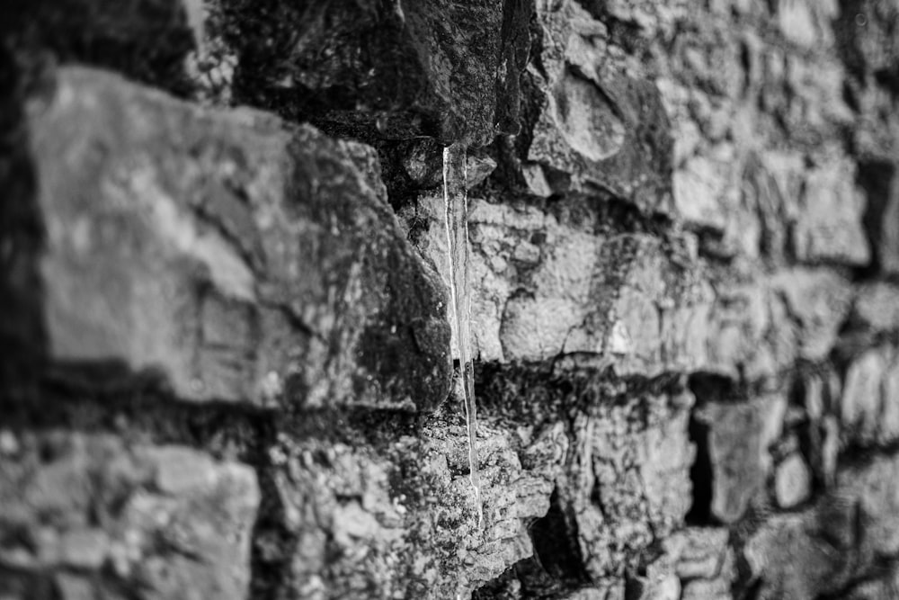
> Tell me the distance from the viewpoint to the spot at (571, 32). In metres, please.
~0.943 m
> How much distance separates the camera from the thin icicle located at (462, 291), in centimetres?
~85.1 cm
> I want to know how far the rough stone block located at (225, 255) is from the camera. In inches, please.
~25.6 in
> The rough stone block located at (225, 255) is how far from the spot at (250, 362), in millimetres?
~53 mm
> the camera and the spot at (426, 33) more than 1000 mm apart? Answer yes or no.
No
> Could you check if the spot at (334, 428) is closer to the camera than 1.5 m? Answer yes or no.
Yes
